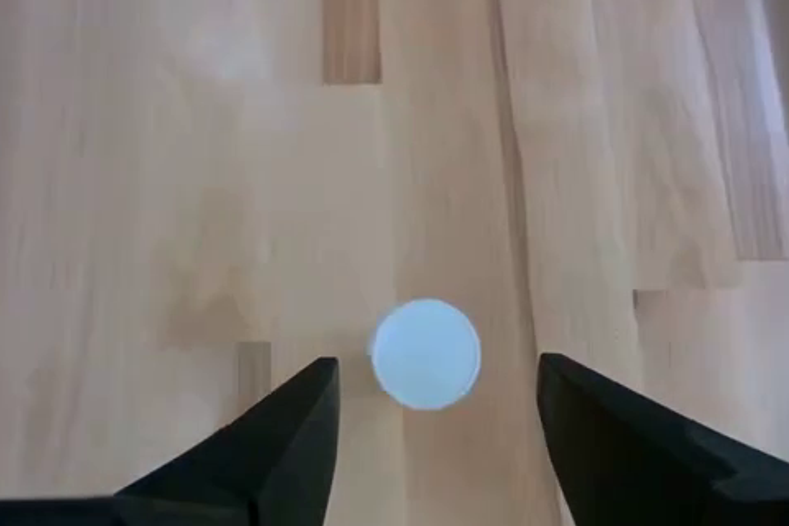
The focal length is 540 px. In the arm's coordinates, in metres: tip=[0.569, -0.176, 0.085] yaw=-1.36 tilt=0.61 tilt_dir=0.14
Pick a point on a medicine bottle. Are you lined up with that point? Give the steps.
Medicine bottle: pixel (428, 352)
Where the gripper would land if it went straight down: (441, 389)
Offset right in the picture ≈ -0.003 m
Offset up in the picture ≈ 0.009 m
Picture right, in the arm's axes = (cos(yaw), sin(yaw)) = (cos(-1.36), sin(-1.36)) = (0.209, -0.978)
Picture up, in the arm's axes = (-sin(yaw), cos(yaw)) = (0.978, 0.209)
Move = offset right × picture right + offset up × picture up = -0.003 × (0.209, -0.978) + 0.009 × (0.978, 0.209) = (0.008, 0.005) m
Target = tip + move = (0.569, -0.176) + (0.008, 0.005) = (0.577, -0.171) m
Distance to move = √(0.008² + 0.005²) = 0.009 m
Lined up (within 0.02 m)? 0.009 < 0.02, so yes
